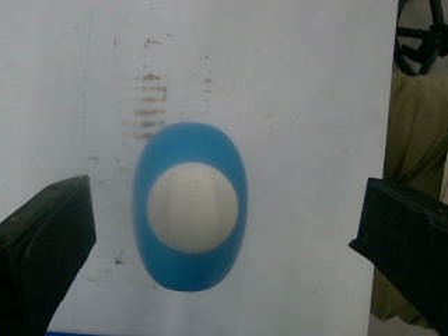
[request] 18 millimeters of clearance, enough for the round white cap? Write 1 for yes and 0 for no.
[reply] 0
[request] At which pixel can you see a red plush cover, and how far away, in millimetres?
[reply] not in view
